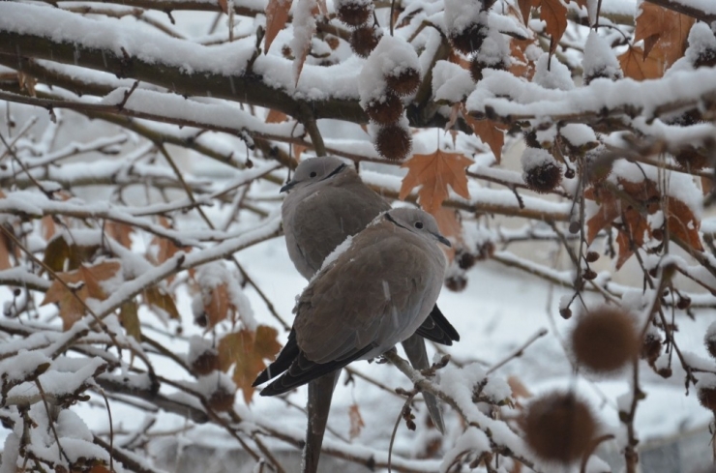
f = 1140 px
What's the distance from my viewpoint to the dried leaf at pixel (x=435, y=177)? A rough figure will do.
91cm.

